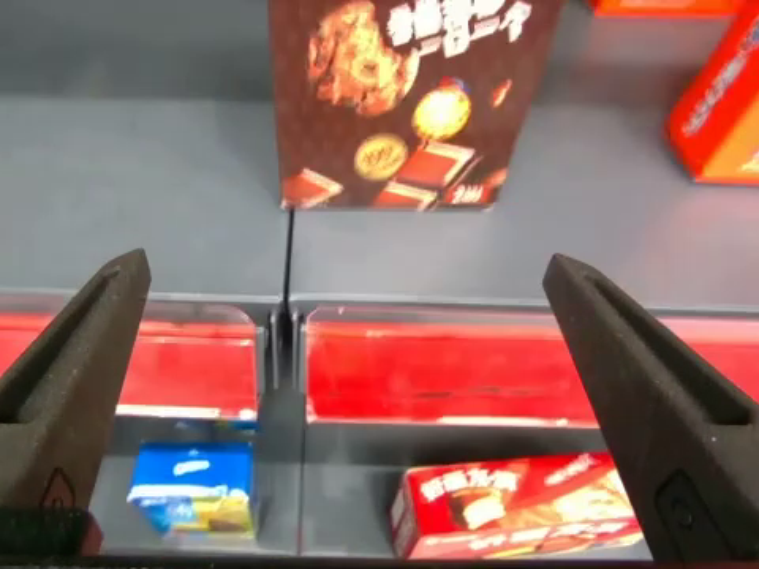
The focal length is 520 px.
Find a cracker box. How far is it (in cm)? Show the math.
Location: (408, 73)
Opposite edges: (275, 105), (528, 105)
Size in the image = 528 - 275 = 253 px
Physical size ≈ 8.9 cm
Distance = focal length * physical size / size in the image = 520 * 8.9 / 253 = 18.3 cm
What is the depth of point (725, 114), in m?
0.213
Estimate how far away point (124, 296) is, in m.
0.106
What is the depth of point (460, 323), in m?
0.184
